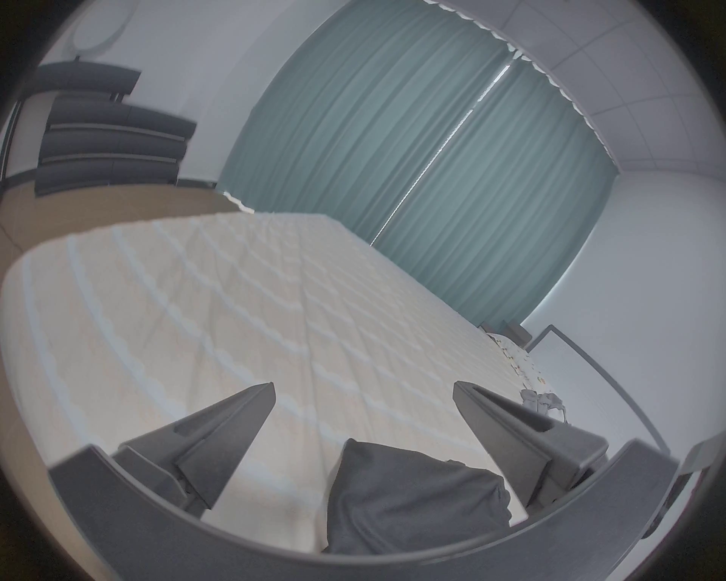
How far into the scene is the spot at (x=296, y=427), counting from the camera?
a: 6.5 inches
b: 2.6 inches
c: 10.3 inches
d: 4.1 inches
a: 6.5 inches
The spot at (x=427, y=297) or the spot at (x=359, y=439), farther from camera?
a: the spot at (x=427, y=297)
b: the spot at (x=359, y=439)
a: the spot at (x=427, y=297)
Which of these is closer to the viewer: the spot at (x=306, y=267) or the spot at (x=387, y=401)?
a: the spot at (x=387, y=401)
b: the spot at (x=306, y=267)
a: the spot at (x=387, y=401)
Give an estimate of the distance between the spot at (x=201, y=351) and the spot at (x=303, y=151).
a: 114.2 inches
b: 41.7 inches
c: 69.0 inches
c: 69.0 inches
